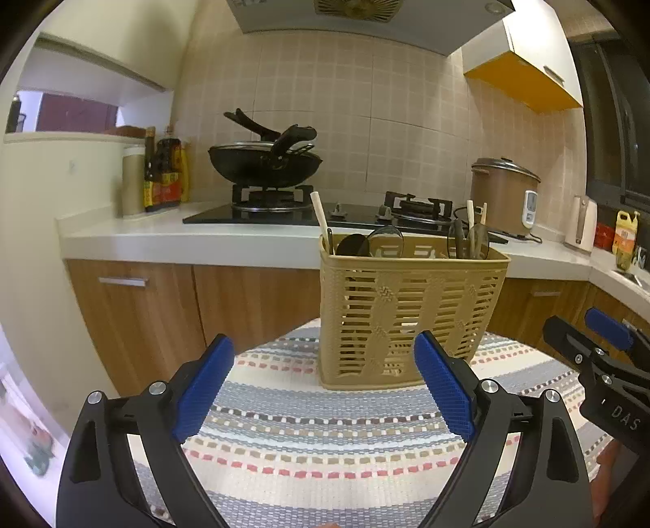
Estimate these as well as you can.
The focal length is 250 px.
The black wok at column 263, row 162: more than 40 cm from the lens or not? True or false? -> true
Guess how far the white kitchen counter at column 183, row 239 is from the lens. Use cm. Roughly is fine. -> Roughly 35 cm from the viewpoint.
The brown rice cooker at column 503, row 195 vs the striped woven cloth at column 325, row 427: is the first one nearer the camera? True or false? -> false
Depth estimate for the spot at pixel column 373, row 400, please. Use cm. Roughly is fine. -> Roughly 22 cm from the viewpoint.
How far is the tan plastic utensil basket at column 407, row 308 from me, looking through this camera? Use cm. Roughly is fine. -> Estimated at 20 cm.
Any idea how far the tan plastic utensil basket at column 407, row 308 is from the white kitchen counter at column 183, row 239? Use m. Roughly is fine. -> Around 0.34 m, point to point.
